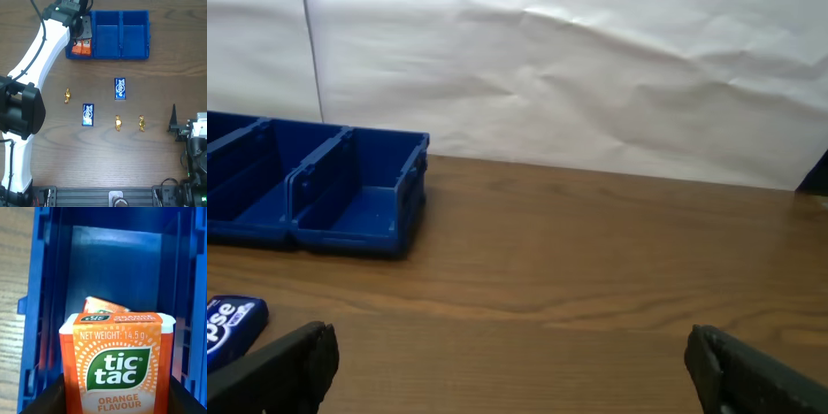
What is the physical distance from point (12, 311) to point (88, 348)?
0.496 ft

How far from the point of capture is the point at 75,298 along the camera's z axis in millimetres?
208

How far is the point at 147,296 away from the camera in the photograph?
210 millimetres

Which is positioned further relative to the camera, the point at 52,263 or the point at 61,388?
the point at 52,263

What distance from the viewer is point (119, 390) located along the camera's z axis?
8.2 cm

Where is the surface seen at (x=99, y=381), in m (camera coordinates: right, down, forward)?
(-0.001, 0.024, 0.081)

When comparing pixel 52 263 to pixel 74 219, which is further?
pixel 74 219

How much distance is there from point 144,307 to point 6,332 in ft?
0.40

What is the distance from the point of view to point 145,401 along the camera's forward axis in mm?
83

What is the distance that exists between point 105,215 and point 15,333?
0.13 meters

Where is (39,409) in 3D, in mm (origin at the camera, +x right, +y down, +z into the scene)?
(-18, 28, 70)

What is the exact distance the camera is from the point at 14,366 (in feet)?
0.69

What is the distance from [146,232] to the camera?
20.9 cm

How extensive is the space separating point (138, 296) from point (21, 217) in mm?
125

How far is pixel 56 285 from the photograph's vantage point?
16.5 centimetres

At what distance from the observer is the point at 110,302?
20.2 centimetres

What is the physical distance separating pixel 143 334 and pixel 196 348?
7.1 centimetres

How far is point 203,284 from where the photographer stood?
0.13 metres

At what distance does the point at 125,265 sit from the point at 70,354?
0.14 metres

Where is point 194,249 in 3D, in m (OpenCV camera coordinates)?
(0.054, -0.036, 0.137)

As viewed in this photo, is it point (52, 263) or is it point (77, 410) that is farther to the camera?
point (52, 263)

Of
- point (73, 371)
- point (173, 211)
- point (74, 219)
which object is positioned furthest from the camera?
point (74, 219)

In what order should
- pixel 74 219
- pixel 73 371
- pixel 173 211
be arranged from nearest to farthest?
pixel 73 371, pixel 173 211, pixel 74 219
